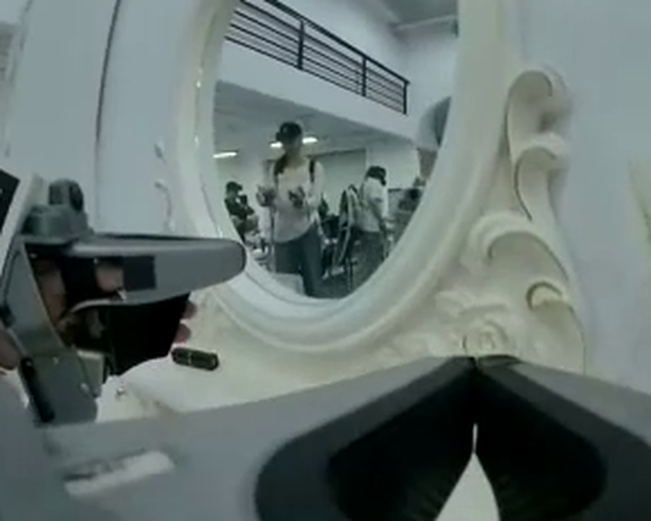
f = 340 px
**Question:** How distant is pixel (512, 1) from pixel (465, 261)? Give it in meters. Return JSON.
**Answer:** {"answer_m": 0.24}

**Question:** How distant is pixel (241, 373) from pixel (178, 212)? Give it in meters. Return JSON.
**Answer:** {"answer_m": 0.25}

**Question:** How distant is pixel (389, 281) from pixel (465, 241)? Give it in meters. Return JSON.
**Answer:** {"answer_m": 0.08}

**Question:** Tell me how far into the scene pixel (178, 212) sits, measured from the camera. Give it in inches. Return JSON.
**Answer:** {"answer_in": 22}

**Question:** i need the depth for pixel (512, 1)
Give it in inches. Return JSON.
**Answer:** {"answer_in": 8}

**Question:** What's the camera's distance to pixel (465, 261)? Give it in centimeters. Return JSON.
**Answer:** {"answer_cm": 28}

